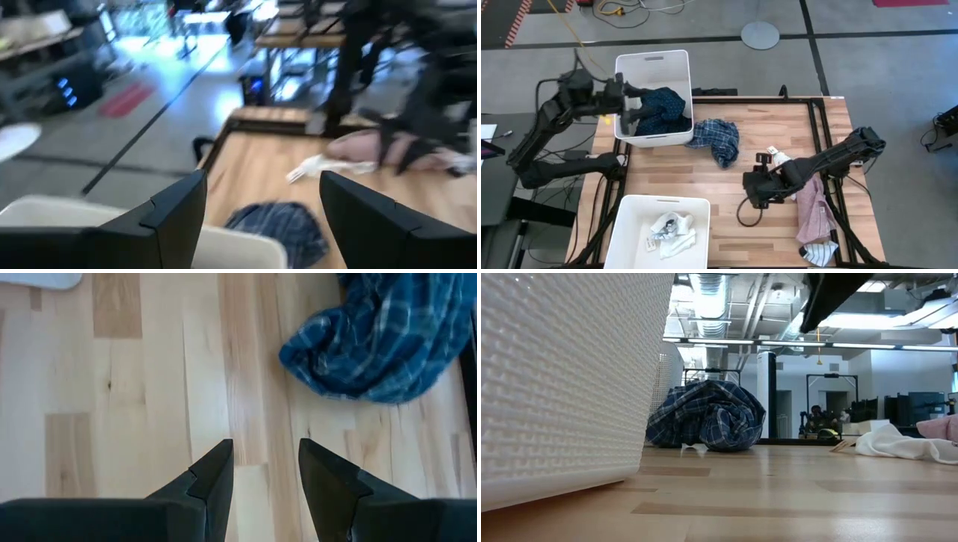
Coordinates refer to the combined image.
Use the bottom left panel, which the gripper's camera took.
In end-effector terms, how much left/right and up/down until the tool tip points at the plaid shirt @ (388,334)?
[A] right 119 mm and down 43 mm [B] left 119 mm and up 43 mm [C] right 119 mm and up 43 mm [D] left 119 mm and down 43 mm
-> C
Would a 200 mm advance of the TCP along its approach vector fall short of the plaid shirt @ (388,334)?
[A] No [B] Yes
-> A
